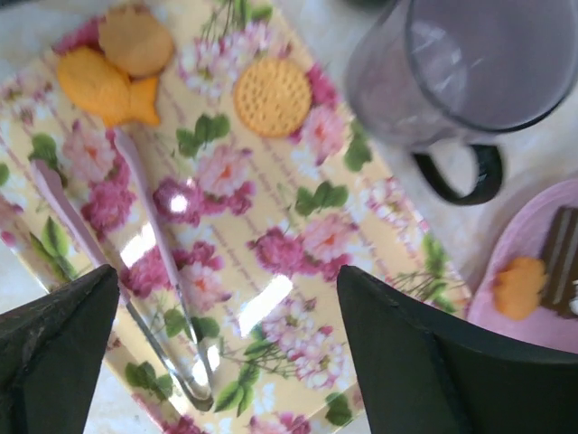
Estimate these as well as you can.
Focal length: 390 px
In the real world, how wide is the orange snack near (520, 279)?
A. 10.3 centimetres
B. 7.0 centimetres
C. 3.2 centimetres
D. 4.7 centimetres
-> C. 3.2 centimetres
